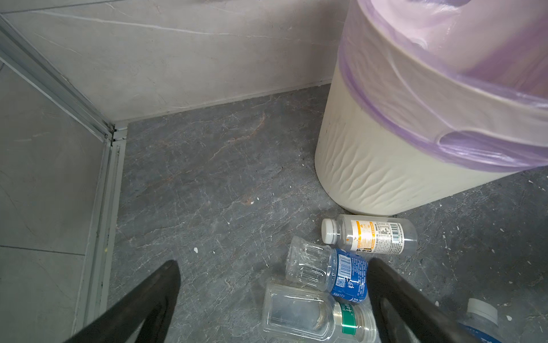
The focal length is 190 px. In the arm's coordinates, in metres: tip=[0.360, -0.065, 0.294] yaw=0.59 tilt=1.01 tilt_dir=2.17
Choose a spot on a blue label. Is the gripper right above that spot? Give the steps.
Blue label: pixel (351, 286)
Where the gripper would land: (275, 282)
Offset right in the picture ≈ 0.110 m
Offset up in the picture ≈ -0.006 m
Picture right, in the arm's axes = (cos(yaw), sin(yaw)) = (cos(0.59), sin(0.59)) = (0.831, 0.556)
Picture up, in the arm's axes = (-sin(yaw), cos(yaw)) = (-0.556, 0.831)
Move = offset right × picture right + offset up × picture up = 0.110 × (0.831, 0.556) + (-0.006) × (-0.556, 0.831) = (0.095, 0.056) m
New position = tip + move = (0.360, -0.065) + (0.095, 0.056) = (0.455, -0.009) m
Length of the move = √(0.095² + 0.056²) = 0.110 m
Lined up (within 0.02 m)? 0.110 ≥ 0.02, so no
